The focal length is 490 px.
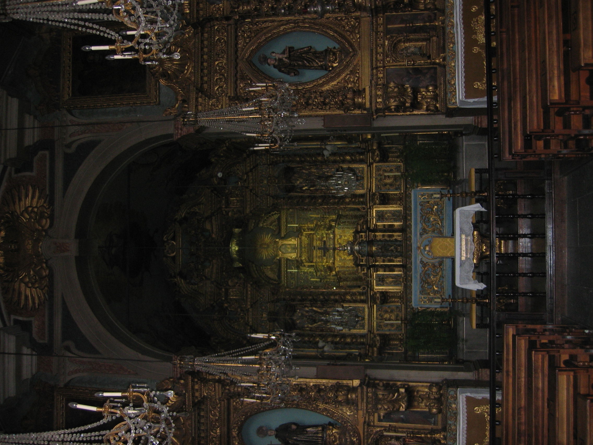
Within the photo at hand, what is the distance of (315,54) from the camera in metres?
8.34

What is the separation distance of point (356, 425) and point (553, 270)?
3856mm

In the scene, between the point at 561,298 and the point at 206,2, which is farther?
the point at 206,2

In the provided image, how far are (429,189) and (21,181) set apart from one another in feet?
24.0

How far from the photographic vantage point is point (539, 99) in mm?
5902

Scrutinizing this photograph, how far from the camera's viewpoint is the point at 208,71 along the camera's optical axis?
8484 millimetres

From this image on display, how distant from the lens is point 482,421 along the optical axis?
24.3ft

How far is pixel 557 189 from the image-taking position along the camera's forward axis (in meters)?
7.07

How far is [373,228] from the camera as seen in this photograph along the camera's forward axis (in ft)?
31.2

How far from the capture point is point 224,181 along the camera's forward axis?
10.3 metres

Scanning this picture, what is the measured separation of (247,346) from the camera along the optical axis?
868 cm

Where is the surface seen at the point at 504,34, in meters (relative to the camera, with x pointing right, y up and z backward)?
(2.83, 2.56, -6.68)

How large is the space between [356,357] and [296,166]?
3.88 meters

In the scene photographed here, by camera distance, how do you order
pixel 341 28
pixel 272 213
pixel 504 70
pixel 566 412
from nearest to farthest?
1. pixel 566 412
2. pixel 504 70
3. pixel 341 28
4. pixel 272 213

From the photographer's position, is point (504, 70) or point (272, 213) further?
point (272, 213)

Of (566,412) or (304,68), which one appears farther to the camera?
(304,68)

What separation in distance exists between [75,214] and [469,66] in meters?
7.01

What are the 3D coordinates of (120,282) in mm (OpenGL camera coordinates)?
(-3423, -1168, -9500)

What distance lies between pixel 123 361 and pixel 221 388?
1828 millimetres

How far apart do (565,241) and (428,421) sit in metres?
3.46

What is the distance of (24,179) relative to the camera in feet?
28.6

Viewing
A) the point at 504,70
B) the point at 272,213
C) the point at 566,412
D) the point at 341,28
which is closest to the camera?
the point at 566,412

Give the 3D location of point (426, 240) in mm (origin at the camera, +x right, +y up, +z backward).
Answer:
(2252, -304, -8453)
